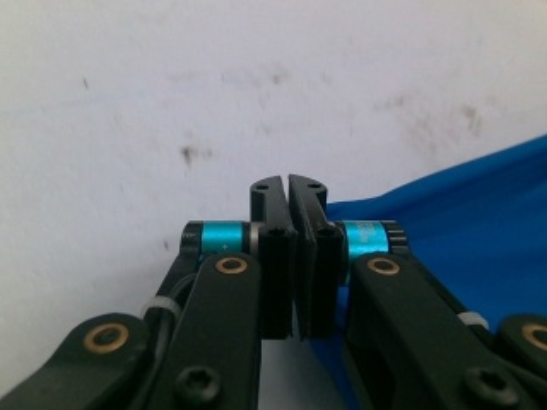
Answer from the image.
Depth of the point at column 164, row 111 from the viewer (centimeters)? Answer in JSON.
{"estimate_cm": 16.4}
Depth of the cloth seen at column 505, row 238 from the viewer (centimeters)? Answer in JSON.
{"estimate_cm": 18.3}
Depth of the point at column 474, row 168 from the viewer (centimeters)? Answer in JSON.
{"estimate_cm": 20.2}
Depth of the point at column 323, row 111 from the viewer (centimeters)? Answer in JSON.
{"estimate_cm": 19.8}
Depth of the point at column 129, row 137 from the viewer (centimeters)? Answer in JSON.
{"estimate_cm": 14.9}
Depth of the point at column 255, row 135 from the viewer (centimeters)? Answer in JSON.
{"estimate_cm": 17.2}
